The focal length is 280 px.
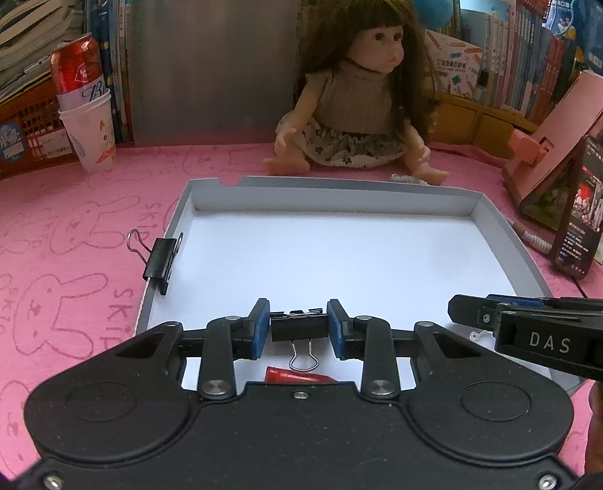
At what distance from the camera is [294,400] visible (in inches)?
2.22

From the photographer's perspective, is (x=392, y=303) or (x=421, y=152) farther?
(x=421, y=152)

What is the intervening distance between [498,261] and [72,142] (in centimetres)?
51.6

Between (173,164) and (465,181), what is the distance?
0.391m

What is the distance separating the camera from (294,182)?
0.792 ft

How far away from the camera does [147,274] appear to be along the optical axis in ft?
0.503

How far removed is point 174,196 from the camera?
0.875ft

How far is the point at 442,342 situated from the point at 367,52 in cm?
28.1

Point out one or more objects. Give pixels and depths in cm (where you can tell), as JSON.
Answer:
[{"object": "red can", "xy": [75, 71]}, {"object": "paper cup", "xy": [92, 136], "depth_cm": 26.4}, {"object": "pink tablecloth", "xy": [75, 234], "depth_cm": 21.6}]

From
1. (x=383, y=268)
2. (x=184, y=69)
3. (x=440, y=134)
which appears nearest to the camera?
(x=383, y=268)

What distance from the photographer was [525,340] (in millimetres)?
84

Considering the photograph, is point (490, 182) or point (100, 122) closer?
point (100, 122)

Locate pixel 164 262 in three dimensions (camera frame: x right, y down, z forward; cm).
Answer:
(-8.5, 1.5, 16.1)

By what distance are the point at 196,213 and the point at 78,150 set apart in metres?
0.217

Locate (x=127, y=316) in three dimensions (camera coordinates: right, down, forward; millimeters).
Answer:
(-123, 56, 167)

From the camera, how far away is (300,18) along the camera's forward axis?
0.285 meters

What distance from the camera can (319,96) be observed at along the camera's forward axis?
29.9 centimetres

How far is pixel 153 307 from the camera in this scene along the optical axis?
152 millimetres
